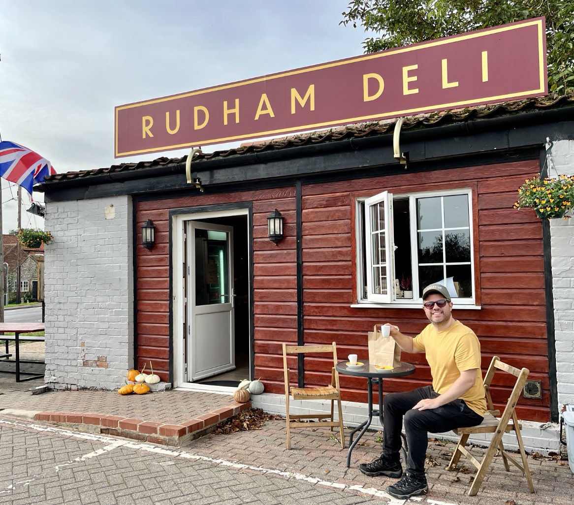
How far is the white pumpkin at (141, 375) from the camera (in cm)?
644.5
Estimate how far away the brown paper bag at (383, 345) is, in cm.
414.5
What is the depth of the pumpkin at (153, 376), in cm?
639.5
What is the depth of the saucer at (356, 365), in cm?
432.8
